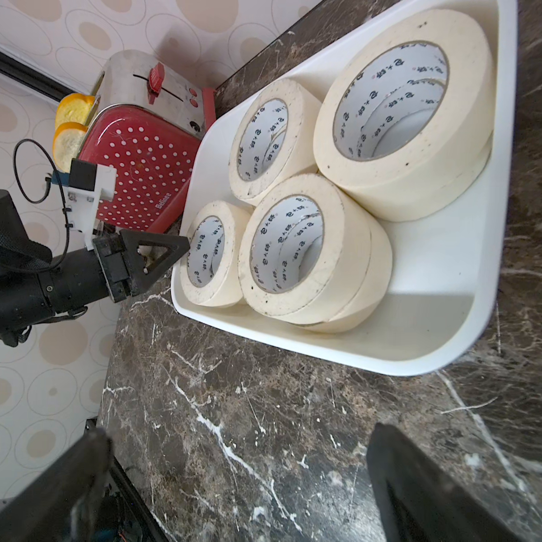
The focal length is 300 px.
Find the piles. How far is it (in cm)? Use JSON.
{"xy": [355, 267], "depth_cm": 21.9}
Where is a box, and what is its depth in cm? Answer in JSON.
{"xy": [433, 262], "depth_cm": 23.5}
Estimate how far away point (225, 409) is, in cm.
38.7
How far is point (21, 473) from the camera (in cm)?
69.5
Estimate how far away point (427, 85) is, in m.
0.234
